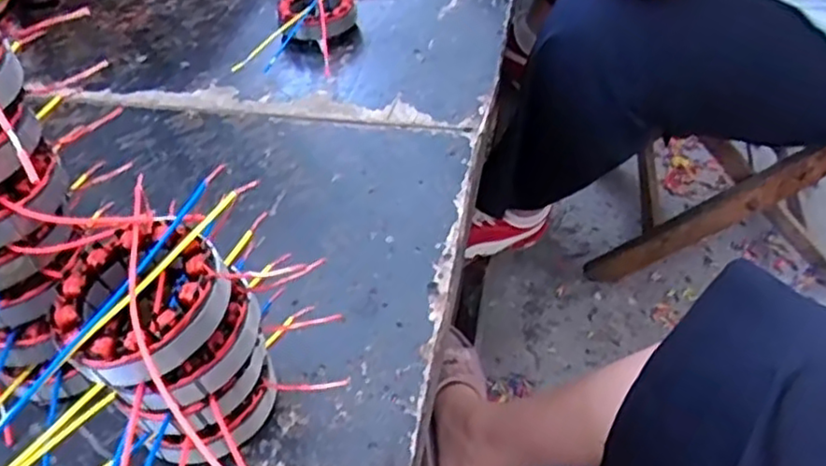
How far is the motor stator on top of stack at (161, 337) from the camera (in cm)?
35.2
